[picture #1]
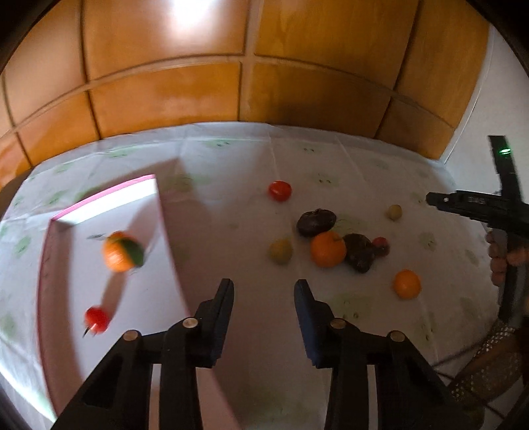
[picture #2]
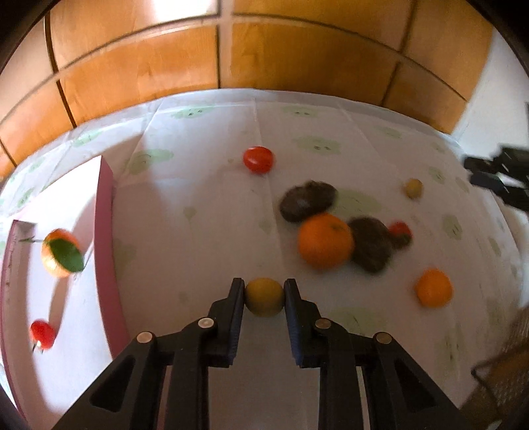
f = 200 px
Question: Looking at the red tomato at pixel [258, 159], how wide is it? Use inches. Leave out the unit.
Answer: 1.2

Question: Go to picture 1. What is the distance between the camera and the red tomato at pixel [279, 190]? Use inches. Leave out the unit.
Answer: 10.1

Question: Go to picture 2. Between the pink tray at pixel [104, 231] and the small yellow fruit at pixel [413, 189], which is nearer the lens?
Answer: pink tray

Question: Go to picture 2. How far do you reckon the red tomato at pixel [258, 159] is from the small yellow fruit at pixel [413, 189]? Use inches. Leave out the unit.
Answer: 7.5

